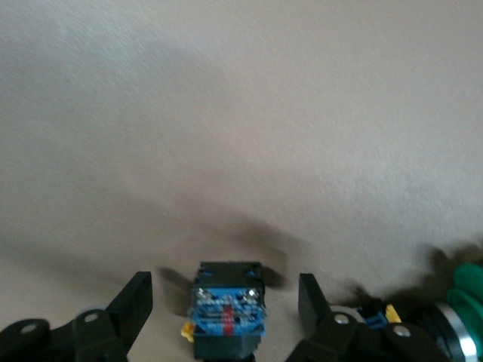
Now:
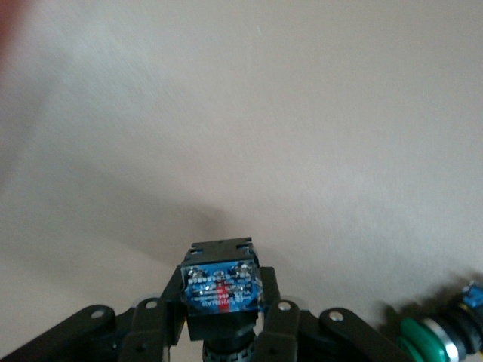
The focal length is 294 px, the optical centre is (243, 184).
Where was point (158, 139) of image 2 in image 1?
[118, 23]
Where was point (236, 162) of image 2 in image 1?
[227, 53]
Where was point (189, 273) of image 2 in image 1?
moved
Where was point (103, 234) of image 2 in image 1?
[54, 161]
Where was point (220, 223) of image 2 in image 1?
[209, 141]
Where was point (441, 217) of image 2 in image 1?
out of view
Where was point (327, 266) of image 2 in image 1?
[355, 198]
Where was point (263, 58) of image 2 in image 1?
out of view
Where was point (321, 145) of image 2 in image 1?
[347, 23]
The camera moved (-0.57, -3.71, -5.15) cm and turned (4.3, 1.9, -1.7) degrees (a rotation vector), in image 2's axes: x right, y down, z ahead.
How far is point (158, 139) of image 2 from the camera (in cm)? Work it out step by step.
Match in image 1: (118, 23)
Lens distortion: small
Without the rotation = (118, 23) rotated by (-4.3, -1.9, 1.7) degrees = (116, 45)
Disparity in y = 45 - 139 = -94 px
Pixels from centre = 45 - 184 = -139 px
Depth = (focal length * move down - pixels from centre * move ahead) / disparity = (294 * (-3.71) - (-139) * (-5.15)) / (-94) = (-1090.74 - 715.85) / (-94) = -1806.59 / (-94) = 19.2 cm
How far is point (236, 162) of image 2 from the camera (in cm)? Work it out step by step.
Match in image 1: (227, 53)
Lens distortion: small
Without the rotation = (227, 53) rotated by (-4.3, -1.9, 1.7) degrees = (221, 78)
Disparity in y = 78 - 162 = -84 px
Pixels from centre = 78 - 184 = -106 px
Depth = (focal length * move down - pixels from centre * move ahead) / disparity = (294 * (-3.71) - (-106) * (-5.15)) / (-84) = (-1090.74 - 545.9) / (-84) = -1636.64 / (-84) = 19.5 cm
